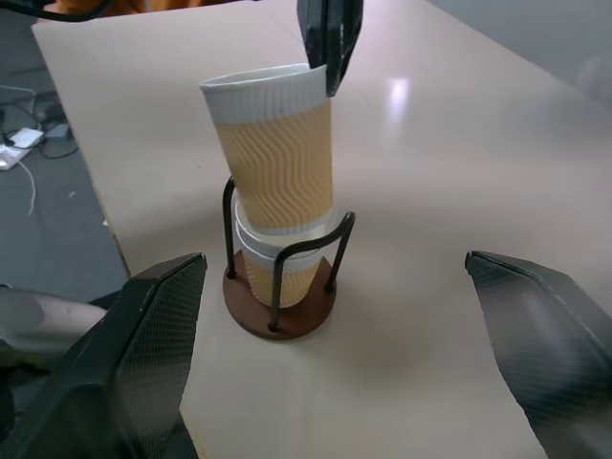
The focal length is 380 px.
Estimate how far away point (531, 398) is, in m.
0.075
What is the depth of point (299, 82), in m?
0.181
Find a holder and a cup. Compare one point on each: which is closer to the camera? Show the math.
Holder: pixel (296, 320), depth ~ 31.5 cm
Cup: pixel (271, 114), depth ~ 18.7 cm
Compare the depths: 18.7 < 31.5
Closer: cup
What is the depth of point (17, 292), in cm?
43.6
